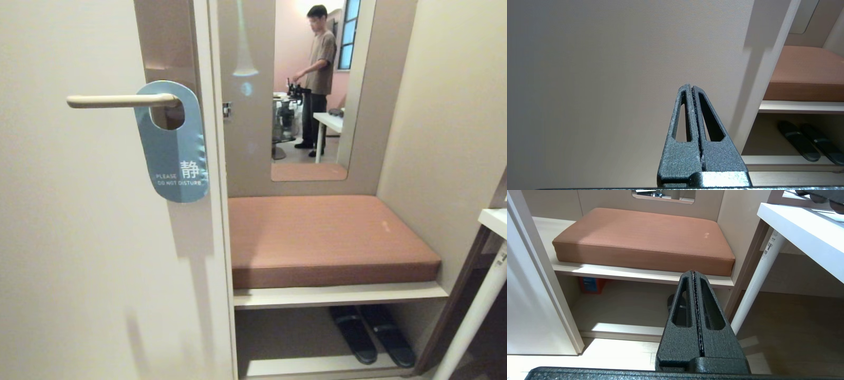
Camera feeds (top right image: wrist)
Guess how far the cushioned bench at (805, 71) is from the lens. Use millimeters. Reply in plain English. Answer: In this image, the depth of the cushioned bench at (805, 71) is roughly 685 mm.
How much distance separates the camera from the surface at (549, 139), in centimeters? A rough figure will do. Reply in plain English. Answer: Measured from the camera, the surface at (549, 139) is 55 cm away.
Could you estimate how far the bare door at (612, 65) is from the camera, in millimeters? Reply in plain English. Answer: The bare door at (612, 65) sits 421 mm from the camera.
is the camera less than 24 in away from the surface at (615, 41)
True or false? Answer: true
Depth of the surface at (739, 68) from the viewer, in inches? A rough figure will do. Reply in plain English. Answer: From the viewpoint of this photo, the surface at (739, 68) is 17 in away.
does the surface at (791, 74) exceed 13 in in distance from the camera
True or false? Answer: true
